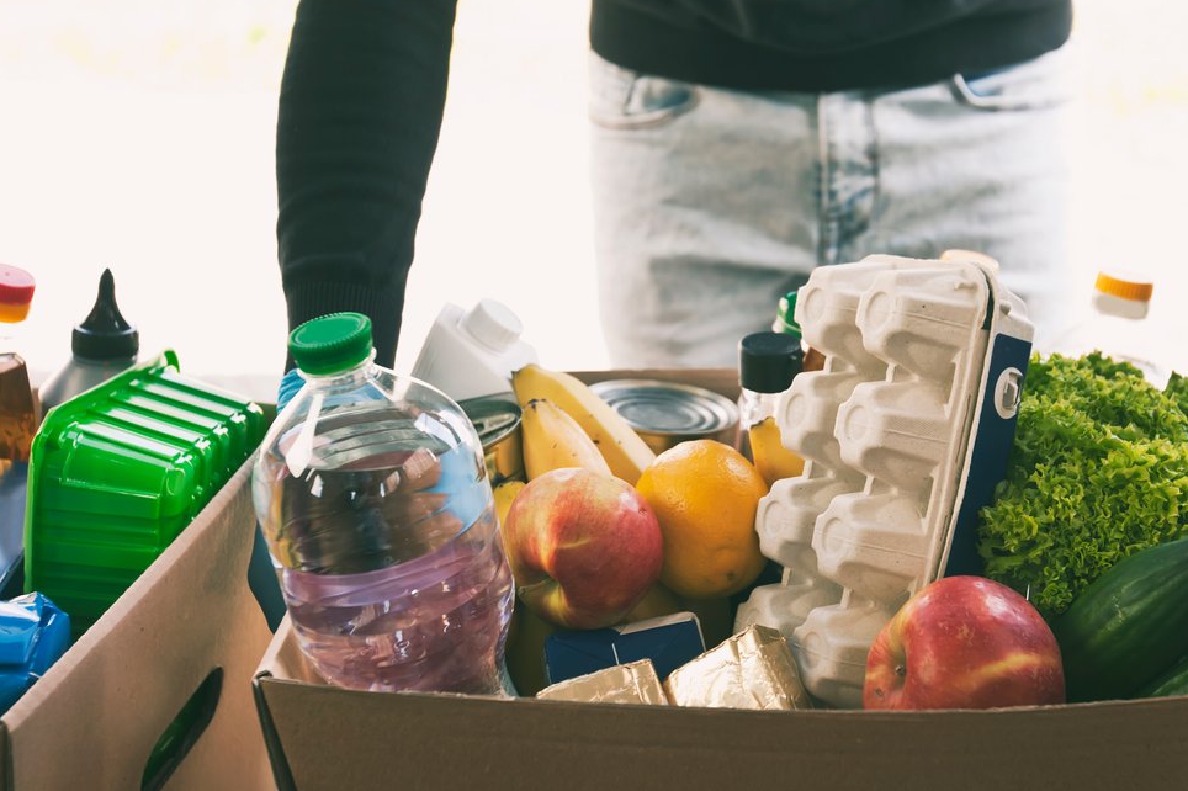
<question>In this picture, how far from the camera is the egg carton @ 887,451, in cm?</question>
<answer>81.5</answer>
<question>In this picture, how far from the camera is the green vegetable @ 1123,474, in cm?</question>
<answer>80.5</answer>
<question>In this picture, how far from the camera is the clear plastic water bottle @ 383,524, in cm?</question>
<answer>80.6</answer>
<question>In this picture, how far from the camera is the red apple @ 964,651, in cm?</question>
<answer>74.1</answer>
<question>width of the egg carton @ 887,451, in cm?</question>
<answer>9.7</answer>
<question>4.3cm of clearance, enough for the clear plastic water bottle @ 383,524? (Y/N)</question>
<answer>N</answer>
